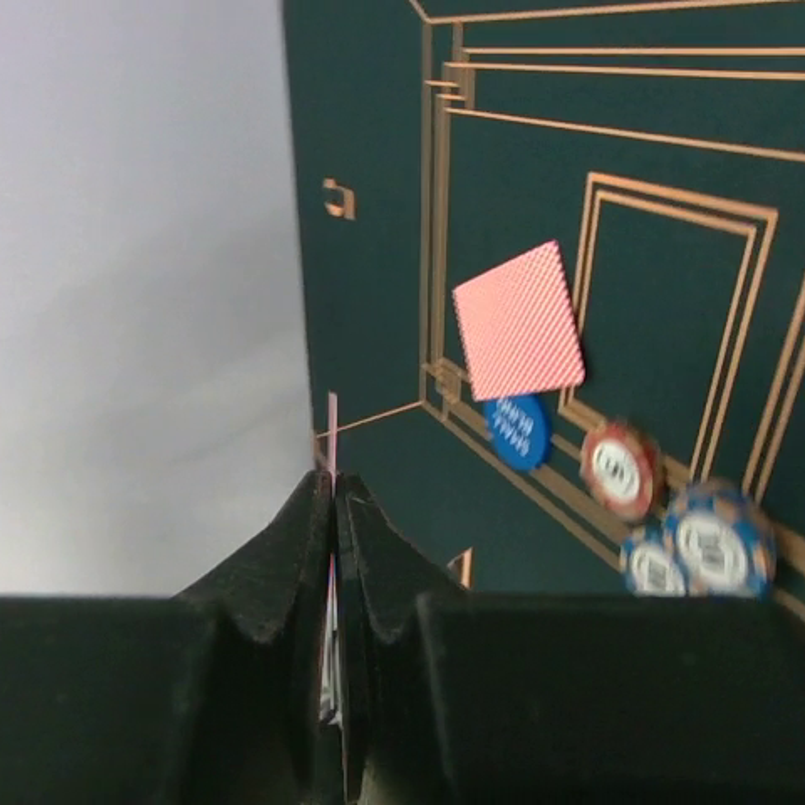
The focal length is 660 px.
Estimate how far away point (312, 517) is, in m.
0.111
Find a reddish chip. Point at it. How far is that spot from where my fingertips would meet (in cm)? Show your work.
Where the fingertips would meet: at (333, 483), depth ≈ 14.9 cm
Reddish chip: at (621, 460), depth ≈ 27.0 cm
Forward = object depth - fingertip depth = 27.0 - 14.9 = 12.1 cm
Right of the fingertips ≈ 11.5 cm
Down from the fingertips ≈ 0.6 cm
Distance = √(forward² + right² + down²) = √(12.1² + 11.5² + 0.6²) = 16.7 cm
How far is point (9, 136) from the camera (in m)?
0.490
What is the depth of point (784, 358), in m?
0.203
